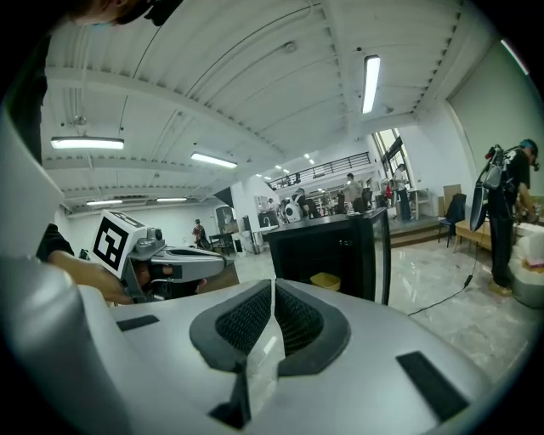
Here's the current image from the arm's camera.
Estimate depth: the spot at x=180, y=128. Report lengths in meters. Digits only.

1.68

Estimate depth: the spot at x=173, y=115. Report lengths in meters. Digits only.

1.35

depth from camera for the spot at x=253, y=166
Report lengths in meters. Digits only.

4.16

I want to know how far the spot at x=247, y=107 is from the camera. Report lengths in meters. Digits only.

1.70

Check whether the distance from the camera to the spot at x=161, y=215 exceeds 10 meters.

No

Estimate how far from the lens the spot at x=236, y=139 is. Report lengths in meters. Digits only.

2.52

